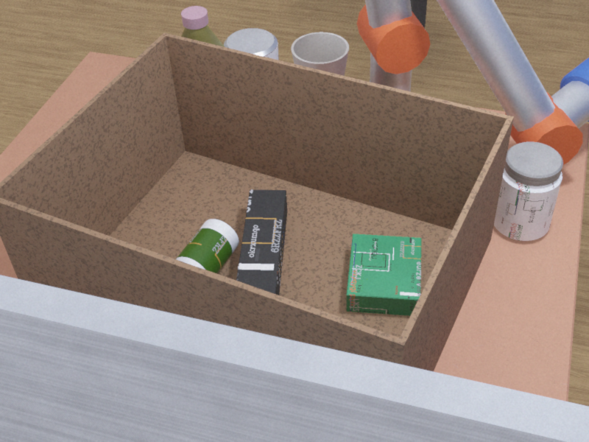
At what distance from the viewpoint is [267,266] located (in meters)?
0.836

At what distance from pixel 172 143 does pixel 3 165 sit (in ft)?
0.733

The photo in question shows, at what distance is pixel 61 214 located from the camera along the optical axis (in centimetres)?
83.2

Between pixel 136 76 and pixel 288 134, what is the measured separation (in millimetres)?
180

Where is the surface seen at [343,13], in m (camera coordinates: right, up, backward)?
(0.158, 0.669, -2.621)

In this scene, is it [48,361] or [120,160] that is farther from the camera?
[120,160]

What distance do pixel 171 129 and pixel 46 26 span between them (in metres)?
1.855

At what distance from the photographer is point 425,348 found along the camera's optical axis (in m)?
0.690

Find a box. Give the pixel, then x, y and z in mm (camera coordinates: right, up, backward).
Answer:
(384, 275), at (92, -55, -831)

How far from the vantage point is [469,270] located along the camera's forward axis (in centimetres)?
80.9

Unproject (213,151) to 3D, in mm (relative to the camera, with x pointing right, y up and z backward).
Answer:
(-101, 86, -1007)

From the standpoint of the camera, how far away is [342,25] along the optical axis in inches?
101.18

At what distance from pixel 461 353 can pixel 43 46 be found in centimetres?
210.7

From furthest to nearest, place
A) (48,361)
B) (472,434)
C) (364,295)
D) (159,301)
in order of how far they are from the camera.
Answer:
(364,295), (159,301), (48,361), (472,434)

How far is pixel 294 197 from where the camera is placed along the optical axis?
0.961 meters

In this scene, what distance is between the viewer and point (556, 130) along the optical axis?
34.82 inches

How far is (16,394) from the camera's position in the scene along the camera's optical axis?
1.524 feet

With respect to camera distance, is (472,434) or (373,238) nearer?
(472,434)
